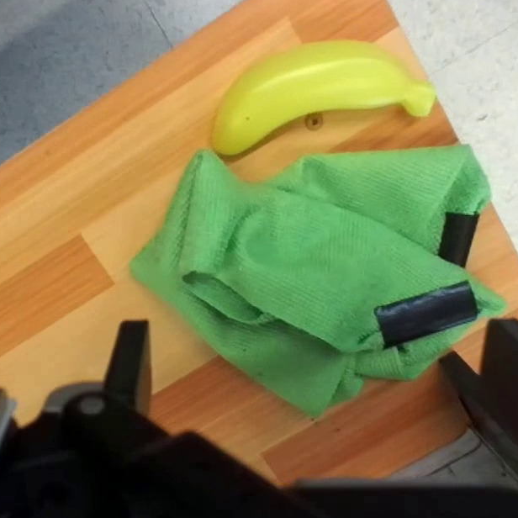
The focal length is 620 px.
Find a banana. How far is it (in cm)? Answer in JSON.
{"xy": [321, 81], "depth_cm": 28.1}
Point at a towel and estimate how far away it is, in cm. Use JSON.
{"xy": [301, 261], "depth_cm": 27.8}
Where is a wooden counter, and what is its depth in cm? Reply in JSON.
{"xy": [14, 282], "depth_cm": 31.6}
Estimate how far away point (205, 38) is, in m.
0.292
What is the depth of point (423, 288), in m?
0.281
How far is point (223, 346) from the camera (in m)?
0.301
